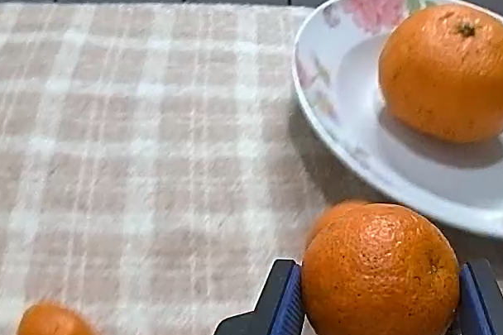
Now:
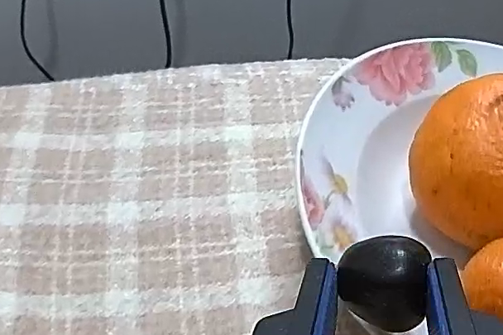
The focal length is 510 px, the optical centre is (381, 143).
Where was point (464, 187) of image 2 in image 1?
[416, 70]
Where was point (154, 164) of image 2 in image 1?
[178, 61]
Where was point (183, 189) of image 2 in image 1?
[200, 79]
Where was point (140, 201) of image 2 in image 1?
[165, 83]
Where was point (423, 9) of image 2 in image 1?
out of view
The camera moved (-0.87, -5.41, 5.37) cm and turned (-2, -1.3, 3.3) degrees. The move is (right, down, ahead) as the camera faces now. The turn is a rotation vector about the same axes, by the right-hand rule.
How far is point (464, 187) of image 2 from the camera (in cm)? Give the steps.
Same point in image 1: (416, 70)
Lens distortion: small
With the camera's turn undone = (416, 70) rotated by (2, 1.3, -3.3) degrees = (423, 49)
Disparity in y = 49 - 187 = -138 px
Pixels from centre = 49 - 143 = -94 px
Depth = (focal length · move down - pixels from centre · move ahead) / disparity = (510 · (-5.41) - (-94) · 5.37) / (-138) = (-2759.1 - (-504.78)) / (-138) = -2254.32 / (-138) = 16.3 cm
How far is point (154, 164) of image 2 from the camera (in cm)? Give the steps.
Same point in image 1: (178, 61)
Lens distortion: too large to triangulate
Estimated depth ≈ 19.5 cm
